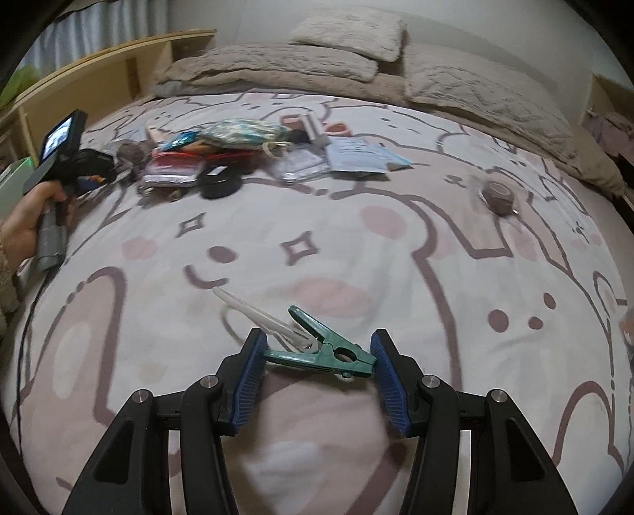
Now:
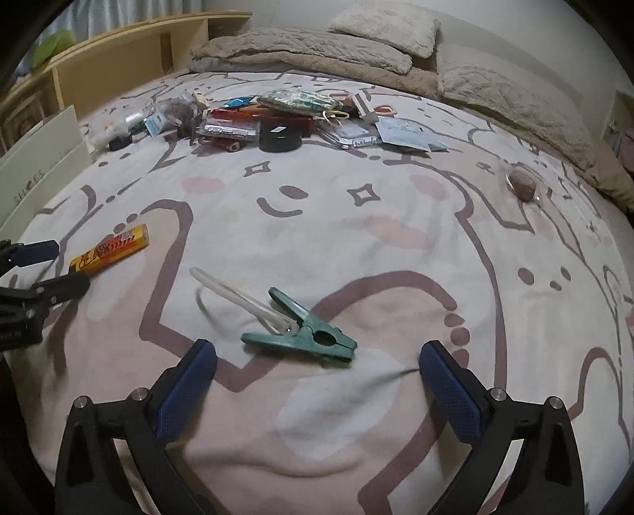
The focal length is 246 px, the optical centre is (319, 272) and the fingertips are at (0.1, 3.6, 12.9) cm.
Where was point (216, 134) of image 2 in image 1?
[154, 184]
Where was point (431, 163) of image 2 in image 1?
[390, 188]
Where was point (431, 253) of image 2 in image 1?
[373, 318]
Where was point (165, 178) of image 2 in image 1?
[109, 238]
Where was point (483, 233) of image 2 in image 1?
[446, 273]
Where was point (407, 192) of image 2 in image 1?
[353, 235]
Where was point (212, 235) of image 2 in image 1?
[141, 313]
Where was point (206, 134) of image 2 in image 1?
[146, 185]
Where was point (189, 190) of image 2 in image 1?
[126, 255]
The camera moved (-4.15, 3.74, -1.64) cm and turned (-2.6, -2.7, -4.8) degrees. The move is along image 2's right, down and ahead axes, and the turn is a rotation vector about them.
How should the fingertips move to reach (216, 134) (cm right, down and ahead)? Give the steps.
Match in image 1: (154, 184)
Lens distortion: too large to triangulate
Depth by eye ≈ 22.4 cm
Right of the camera ≈ -11.5 cm
Down from the camera ≈ -15.4 cm
Offset = (right, down, depth) - fingertips = (-11.5, -15.4, 22.4) - (0.1, 3.6, 12.9) = (-11.6, -19.0, 9.5) cm
Between the fingers? no
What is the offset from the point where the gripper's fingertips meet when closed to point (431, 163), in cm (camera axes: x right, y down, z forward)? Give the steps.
Match in image 1: (390, 188)
Lens distortion: too large to triangulate
Depth by eye ≈ 25.4 cm
Right of the camera ≈ 13.7 cm
Down from the camera ≈ -13.2 cm
Offset = (right, down, depth) - fingertips = (13.7, -13.2, 25.4) - (0.1, 3.6, 12.9) = (13.6, -16.8, 12.5) cm
Between the fingers? no
